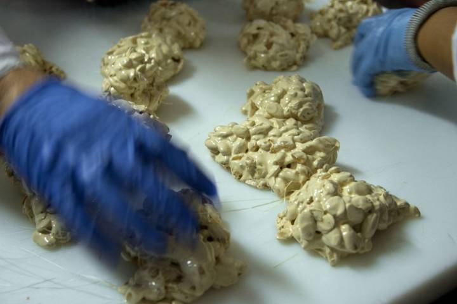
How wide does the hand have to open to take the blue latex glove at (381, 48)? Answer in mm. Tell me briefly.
105 mm or so.
